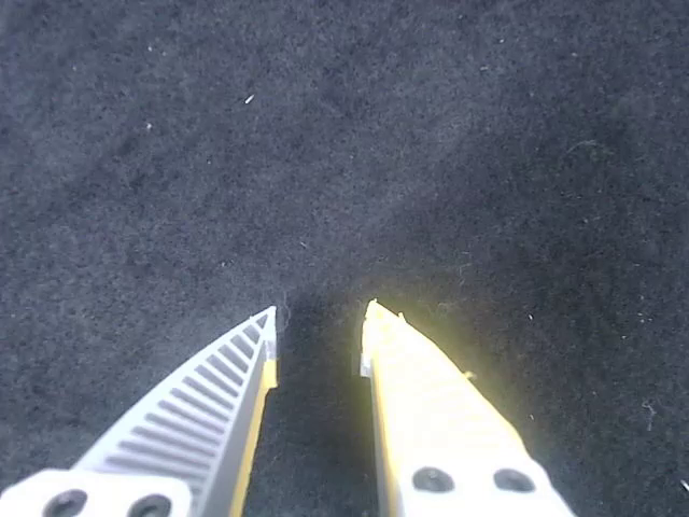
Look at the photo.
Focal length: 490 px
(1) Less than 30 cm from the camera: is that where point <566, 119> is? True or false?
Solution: true
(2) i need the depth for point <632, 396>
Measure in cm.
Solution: 14.2 cm
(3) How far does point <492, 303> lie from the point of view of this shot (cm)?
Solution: 13.6 cm
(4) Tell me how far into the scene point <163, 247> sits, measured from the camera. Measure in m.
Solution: 0.128 m
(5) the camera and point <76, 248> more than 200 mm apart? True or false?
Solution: false
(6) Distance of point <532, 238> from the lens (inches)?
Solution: 5.3 in
